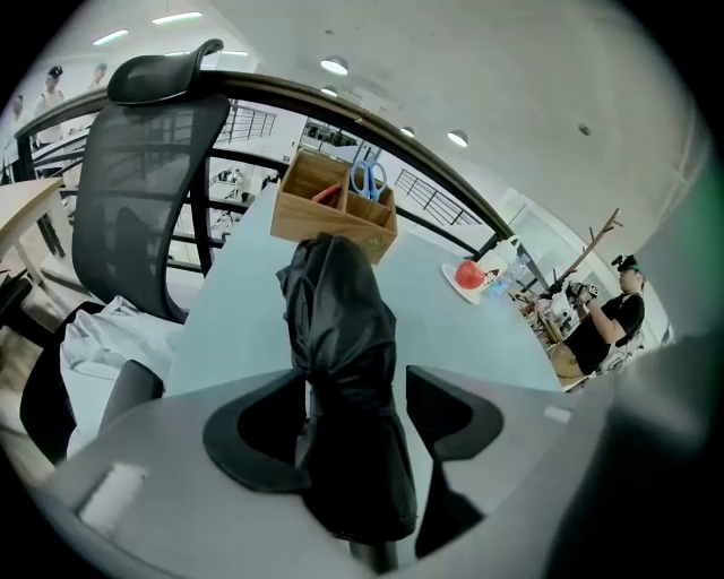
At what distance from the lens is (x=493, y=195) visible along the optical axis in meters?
3.381

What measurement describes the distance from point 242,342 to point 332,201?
0.260 m

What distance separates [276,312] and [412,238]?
48.5 cm

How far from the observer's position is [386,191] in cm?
30.6

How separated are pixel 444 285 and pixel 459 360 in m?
0.203

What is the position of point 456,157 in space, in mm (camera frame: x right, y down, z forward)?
(2752, -3549, 3687)

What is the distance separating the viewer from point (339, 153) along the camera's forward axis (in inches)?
206.09

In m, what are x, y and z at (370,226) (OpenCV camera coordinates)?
(0.021, -0.090, 0.251)

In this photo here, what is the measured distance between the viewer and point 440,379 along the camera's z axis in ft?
0.266

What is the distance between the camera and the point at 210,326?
0.431 feet

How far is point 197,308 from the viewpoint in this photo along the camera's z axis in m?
0.134

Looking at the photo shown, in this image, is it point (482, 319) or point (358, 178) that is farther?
point (482, 319)

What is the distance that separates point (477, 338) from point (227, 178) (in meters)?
4.600

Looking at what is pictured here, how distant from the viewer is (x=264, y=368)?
130mm

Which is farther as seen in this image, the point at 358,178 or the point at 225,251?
the point at 358,178

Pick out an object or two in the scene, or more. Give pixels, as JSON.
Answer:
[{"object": "umbrella", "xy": [337, 339]}]

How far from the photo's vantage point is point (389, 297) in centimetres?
26.8

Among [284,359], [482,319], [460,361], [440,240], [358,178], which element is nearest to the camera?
[284,359]
